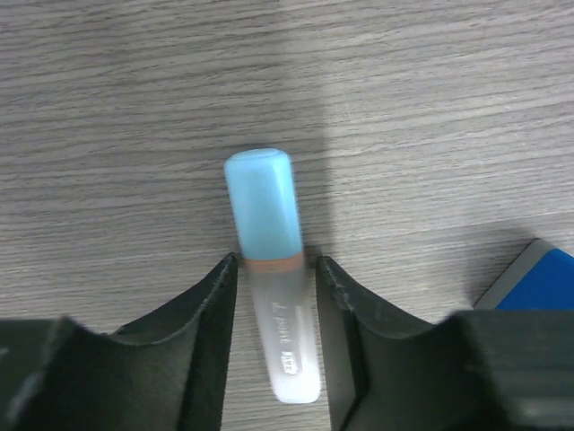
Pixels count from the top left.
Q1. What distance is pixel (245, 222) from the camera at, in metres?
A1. ~0.131 meters.

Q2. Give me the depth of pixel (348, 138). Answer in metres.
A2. ~0.135 meters.

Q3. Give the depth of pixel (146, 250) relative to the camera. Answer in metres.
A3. ~0.151 meters.

